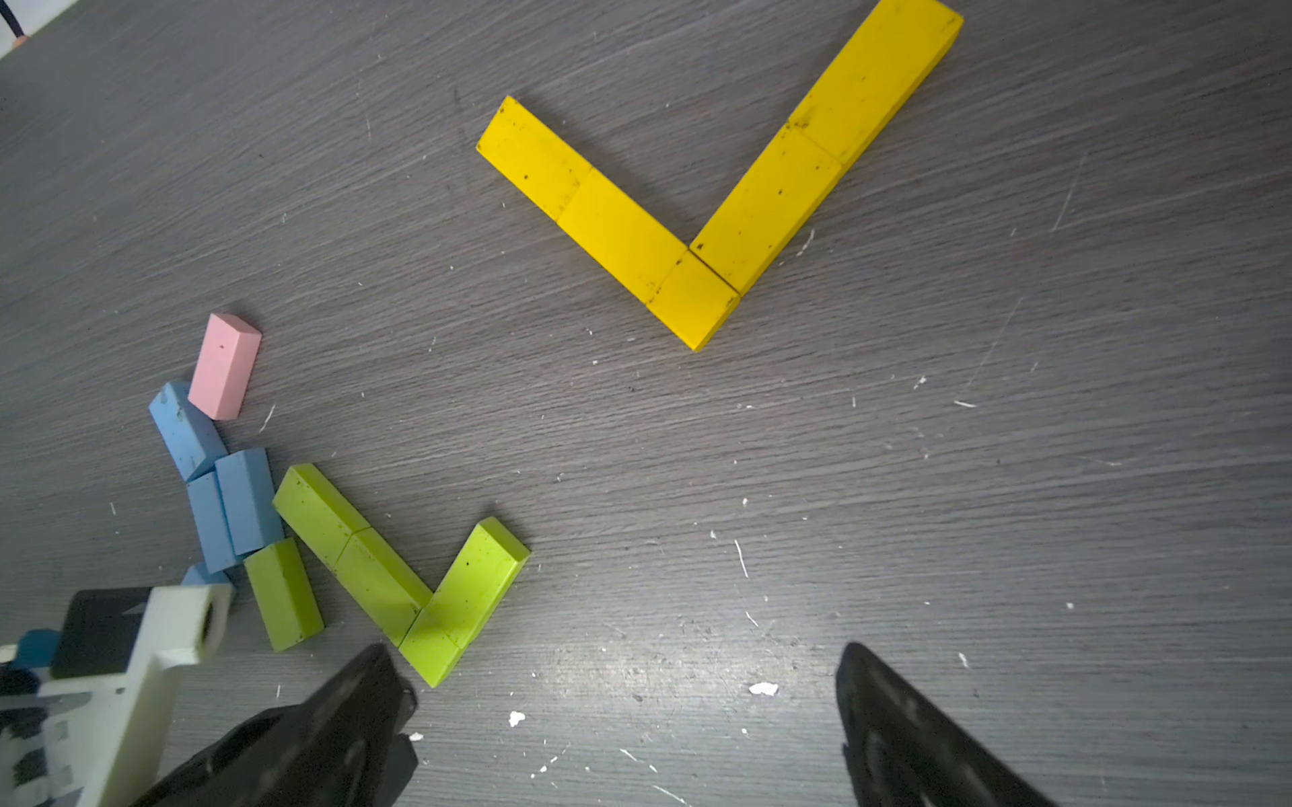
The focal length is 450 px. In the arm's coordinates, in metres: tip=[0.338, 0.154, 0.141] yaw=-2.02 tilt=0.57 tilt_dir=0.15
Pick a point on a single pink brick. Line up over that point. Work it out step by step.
Single pink brick: at (226, 367)
Where the gripper would land: (720, 522)
Error right in the image: about -0.321 m
Error up in the image: about 0.072 m
Image right, in the arm's axes = (cos(yaw), sin(yaw)) = (cos(-2.02), sin(-2.02)) = (-0.434, -0.901)
Image up, in the arm's axes = (-sin(yaw), cos(yaw)) = (0.901, -0.434)
Move = error right * image right + error up * image up = -0.321 * (-0.434, -0.901) + 0.072 * (0.901, -0.434) = (0.204, 0.258) m
Goal = tip + move = (0.338, 0.154) + (0.204, 0.258) = (0.542, 0.412) m
Distance to move = sqrt(0.204^2 + 0.258^2) = 0.329 m
Already lined up (within 0.02 m)? 0.329 >= 0.02, so no
